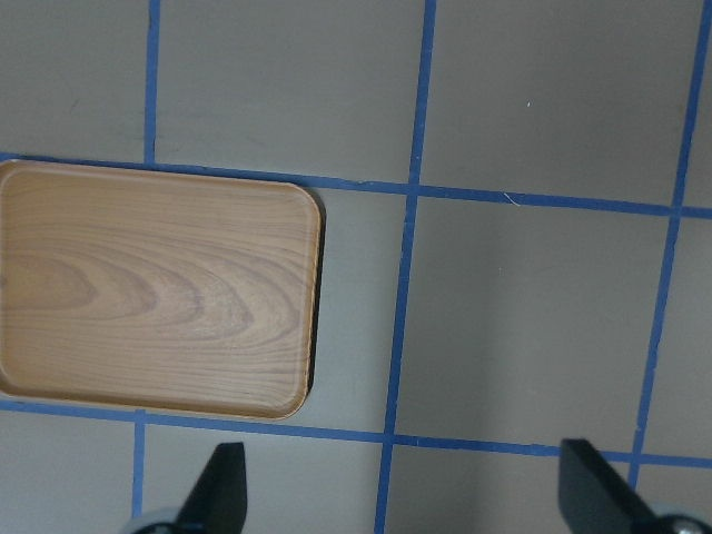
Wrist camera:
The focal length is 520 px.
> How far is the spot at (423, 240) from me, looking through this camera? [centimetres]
48.0 centimetres, roughly.
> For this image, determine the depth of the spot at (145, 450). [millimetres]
Looks like 507 millimetres.
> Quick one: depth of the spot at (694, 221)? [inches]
I'd say 18.7 inches.
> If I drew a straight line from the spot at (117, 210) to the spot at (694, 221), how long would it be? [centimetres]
The distance is about 53.4 centimetres.
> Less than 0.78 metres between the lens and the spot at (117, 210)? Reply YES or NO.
YES
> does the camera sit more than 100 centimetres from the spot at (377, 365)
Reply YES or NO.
NO
